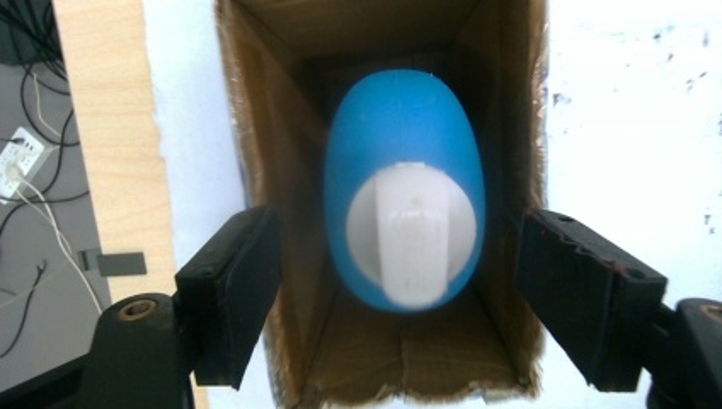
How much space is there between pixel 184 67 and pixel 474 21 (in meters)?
0.230

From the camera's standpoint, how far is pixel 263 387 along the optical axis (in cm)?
33.2

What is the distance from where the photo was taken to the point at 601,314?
0.070m

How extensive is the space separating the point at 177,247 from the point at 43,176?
1047 millimetres

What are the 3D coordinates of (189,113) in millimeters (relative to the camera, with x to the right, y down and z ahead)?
(-141, -76, 303)

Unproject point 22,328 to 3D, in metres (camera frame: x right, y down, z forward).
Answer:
(-1.053, 0.382, 1.144)

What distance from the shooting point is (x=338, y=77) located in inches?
11.09

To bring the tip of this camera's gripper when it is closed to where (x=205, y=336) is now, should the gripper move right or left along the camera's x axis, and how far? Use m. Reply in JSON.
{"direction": "left", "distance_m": 0.039}

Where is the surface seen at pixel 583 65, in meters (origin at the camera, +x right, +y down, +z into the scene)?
(0.160, -0.101, 0.264)

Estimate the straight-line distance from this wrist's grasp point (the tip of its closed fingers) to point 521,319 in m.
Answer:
0.055

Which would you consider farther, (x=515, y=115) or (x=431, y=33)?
(x=431, y=33)

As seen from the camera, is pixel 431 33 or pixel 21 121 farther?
pixel 21 121

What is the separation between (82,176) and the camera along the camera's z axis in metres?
1.040

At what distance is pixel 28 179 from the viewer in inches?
41.43

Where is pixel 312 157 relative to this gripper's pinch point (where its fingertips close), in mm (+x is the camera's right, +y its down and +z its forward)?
(-37, -34, 97)

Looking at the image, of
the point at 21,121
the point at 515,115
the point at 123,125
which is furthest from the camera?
the point at 21,121

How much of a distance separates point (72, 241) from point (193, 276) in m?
1.308

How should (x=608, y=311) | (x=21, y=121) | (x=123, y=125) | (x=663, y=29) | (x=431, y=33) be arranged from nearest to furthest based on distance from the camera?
(x=608, y=311), (x=431, y=33), (x=663, y=29), (x=123, y=125), (x=21, y=121)

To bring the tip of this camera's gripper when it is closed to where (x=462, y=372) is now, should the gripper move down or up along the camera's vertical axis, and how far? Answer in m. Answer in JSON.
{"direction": "down", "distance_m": 0.055}

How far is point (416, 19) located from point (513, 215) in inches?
4.74

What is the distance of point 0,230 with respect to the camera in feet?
3.563

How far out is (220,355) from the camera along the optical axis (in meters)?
0.069

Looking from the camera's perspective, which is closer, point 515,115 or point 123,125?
point 515,115

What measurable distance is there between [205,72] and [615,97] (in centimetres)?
31.3

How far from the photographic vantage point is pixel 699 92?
0.262m

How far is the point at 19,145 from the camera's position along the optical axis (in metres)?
1.034

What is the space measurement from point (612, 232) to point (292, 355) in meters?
0.264
